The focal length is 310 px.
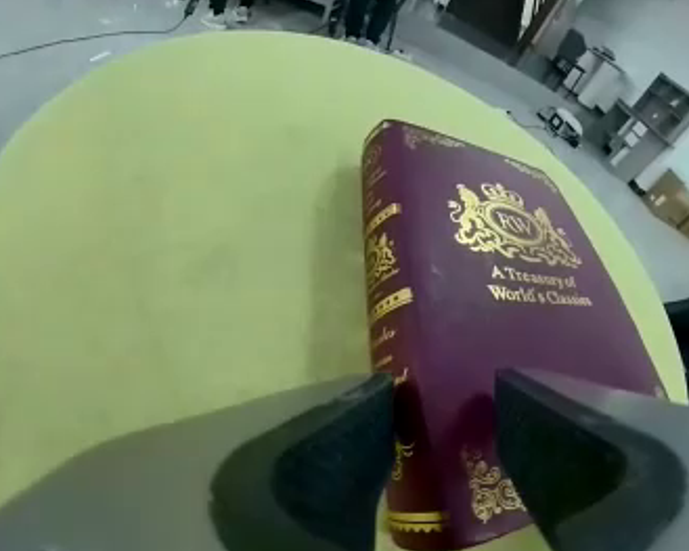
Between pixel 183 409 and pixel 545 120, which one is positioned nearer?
pixel 183 409

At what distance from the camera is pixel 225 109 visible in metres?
0.219

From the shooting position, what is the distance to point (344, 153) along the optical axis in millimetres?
231

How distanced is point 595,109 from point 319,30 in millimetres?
3665

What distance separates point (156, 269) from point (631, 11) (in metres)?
5.766

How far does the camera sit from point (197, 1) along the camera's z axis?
1808 mm

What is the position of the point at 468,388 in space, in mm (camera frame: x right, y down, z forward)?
(44, 44, 110)

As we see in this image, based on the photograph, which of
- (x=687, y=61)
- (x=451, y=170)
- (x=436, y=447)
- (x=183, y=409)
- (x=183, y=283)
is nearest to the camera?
(x=436, y=447)

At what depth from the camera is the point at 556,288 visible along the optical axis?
145 millimetres

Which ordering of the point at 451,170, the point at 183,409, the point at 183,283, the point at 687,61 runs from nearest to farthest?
the point at 183,409 < the point at 183,283 < the point at 451,170 < the point at 687,61

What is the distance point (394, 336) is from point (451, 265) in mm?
42

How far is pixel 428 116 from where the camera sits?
1.035ft

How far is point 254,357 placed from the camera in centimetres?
14.1

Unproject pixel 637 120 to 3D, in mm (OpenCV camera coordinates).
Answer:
(2943, -1544, 2040)

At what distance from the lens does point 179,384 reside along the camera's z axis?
126 mm

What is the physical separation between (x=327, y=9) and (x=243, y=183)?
301.5 centimetres

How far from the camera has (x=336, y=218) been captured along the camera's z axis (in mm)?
195

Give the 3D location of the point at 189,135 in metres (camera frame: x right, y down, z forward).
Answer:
(-0.106, -0.087, 0.196)

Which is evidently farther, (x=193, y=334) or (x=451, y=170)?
(x=451, y=170)

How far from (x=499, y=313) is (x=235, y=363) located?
115mm

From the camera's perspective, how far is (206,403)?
12.6cm

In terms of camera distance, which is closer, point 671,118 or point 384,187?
point 384,187

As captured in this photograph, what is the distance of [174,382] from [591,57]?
5.152m
